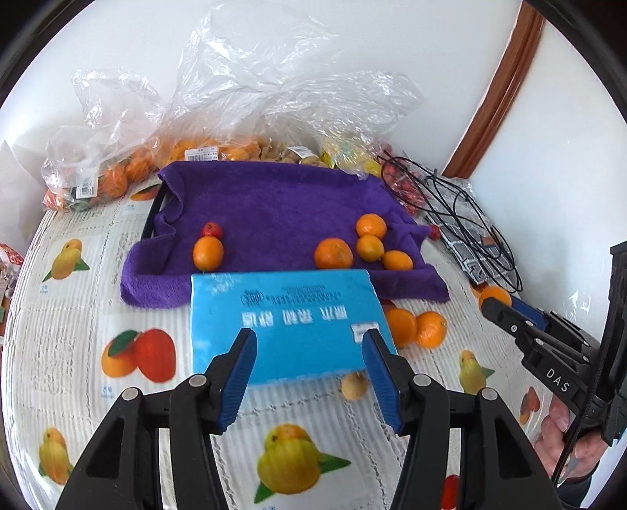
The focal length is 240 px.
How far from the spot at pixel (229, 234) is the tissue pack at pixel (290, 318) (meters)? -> 0.153 meters
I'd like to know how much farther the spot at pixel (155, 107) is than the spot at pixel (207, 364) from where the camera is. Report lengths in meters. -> 0.038 meters
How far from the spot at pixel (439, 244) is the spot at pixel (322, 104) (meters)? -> 0.302 meters
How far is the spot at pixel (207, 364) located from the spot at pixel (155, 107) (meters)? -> 0.260 meters
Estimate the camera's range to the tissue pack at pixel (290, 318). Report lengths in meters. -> 0.168 meters
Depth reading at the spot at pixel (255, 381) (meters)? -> 0.143 meters
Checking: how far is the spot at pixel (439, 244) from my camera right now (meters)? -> 0.387 meters
